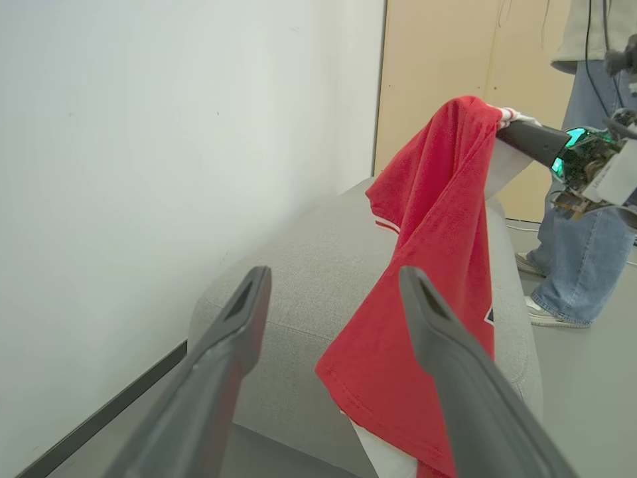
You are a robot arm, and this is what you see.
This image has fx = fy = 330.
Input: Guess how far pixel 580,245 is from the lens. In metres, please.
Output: The depth is 0.875 metres.
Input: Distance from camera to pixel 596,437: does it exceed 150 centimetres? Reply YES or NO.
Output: NO
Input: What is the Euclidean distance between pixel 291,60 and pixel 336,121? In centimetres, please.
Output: Looks like 45.3 centimetres.
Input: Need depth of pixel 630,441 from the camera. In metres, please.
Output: The camera is 0.620 metres from pixel 630,441.
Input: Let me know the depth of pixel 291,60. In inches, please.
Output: Depth: 43.9 inches.
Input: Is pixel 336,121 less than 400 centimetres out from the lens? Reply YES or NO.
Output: YES
